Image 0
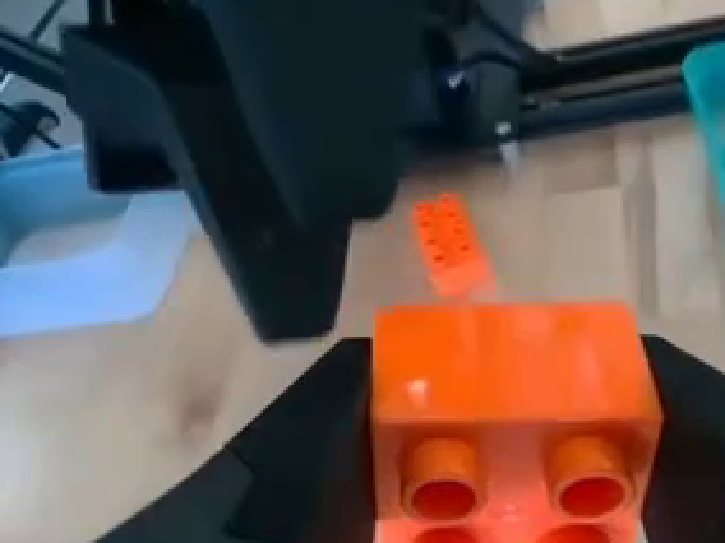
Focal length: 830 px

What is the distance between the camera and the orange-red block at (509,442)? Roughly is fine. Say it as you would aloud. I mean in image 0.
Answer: Ninety-one millimetres
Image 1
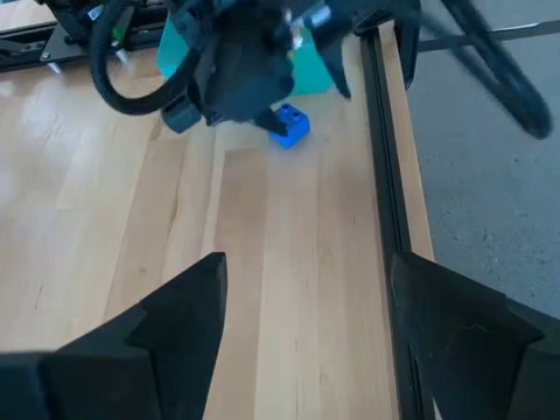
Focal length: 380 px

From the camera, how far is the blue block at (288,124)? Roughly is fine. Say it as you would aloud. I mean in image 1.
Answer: Three hundred sixty-six millimetres
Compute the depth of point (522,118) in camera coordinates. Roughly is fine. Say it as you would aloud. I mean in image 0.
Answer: Five hundred fifty-three millimetres
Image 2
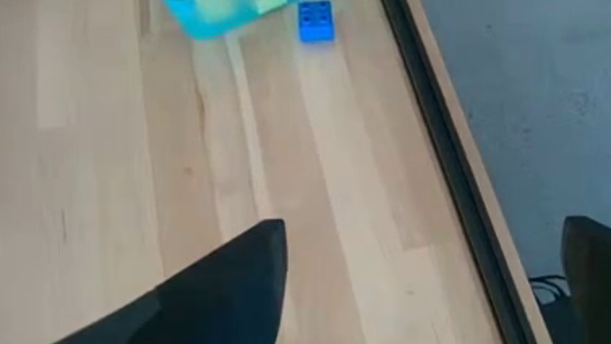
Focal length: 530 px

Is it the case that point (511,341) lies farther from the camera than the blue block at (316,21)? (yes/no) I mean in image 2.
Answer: No
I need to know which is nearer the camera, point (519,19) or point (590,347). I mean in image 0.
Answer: Point (590,347)
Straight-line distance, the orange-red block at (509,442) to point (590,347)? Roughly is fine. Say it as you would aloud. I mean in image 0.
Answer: Fifteen millimetres
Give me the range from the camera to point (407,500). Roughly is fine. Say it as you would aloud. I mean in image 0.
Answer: Ninety-two millimetres
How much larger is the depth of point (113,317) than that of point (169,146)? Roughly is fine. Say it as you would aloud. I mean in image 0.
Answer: Four hundred twenty-eight millimetres
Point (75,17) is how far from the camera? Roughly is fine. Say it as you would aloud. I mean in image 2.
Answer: Five hundred forty-eight millimetres
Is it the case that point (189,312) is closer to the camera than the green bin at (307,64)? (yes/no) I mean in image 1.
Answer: Yes
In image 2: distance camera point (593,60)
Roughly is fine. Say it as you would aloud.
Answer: One thousand three hundred thirty-seven millimetres
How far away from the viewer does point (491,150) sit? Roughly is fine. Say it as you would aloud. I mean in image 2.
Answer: One thousand two hundred seventy-one millimetres
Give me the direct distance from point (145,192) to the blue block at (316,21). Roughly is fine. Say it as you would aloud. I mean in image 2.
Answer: Two hundred eighteen millimetres
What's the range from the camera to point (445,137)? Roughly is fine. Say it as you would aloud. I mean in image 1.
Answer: One thousand two hundred fifty-three millimetres
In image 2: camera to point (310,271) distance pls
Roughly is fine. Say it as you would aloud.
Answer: Four hundred twenty-six millimetres
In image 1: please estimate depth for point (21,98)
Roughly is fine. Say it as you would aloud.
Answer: Five hundred fifteen millimetres
